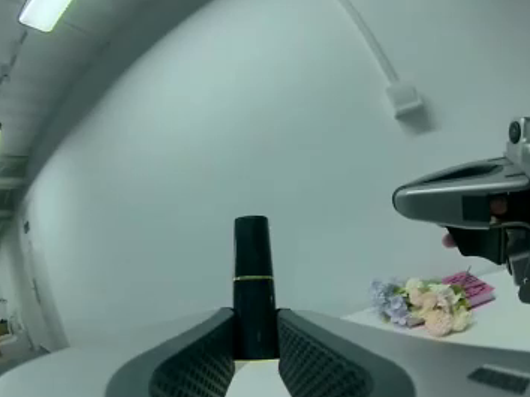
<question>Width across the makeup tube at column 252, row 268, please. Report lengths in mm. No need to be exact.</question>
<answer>Close to 19 millimetres.</answer>
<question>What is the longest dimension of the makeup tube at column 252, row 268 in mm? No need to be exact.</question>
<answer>Maybe 72 millimetres.</answer>
